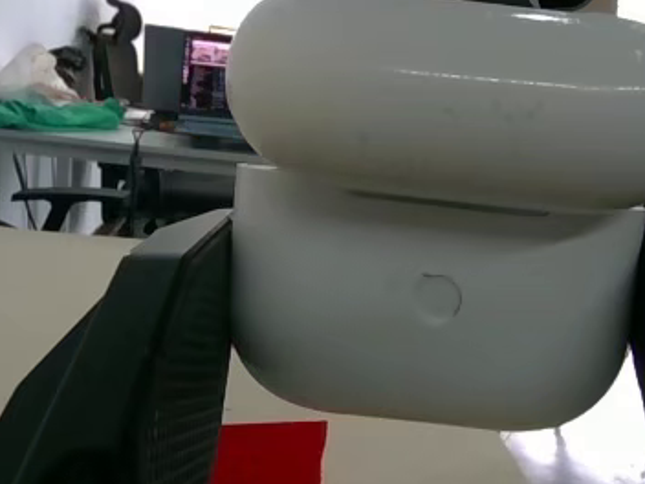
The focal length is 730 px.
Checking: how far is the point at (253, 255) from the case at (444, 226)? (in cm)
Around 2.4 cm

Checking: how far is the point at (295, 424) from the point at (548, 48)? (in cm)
Around 26.0 cm

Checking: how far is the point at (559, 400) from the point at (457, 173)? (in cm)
Around 3.1 cm

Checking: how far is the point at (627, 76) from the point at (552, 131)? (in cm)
Around 1.0 cm

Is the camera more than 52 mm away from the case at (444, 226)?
Yes

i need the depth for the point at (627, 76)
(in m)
Around 0.072 m

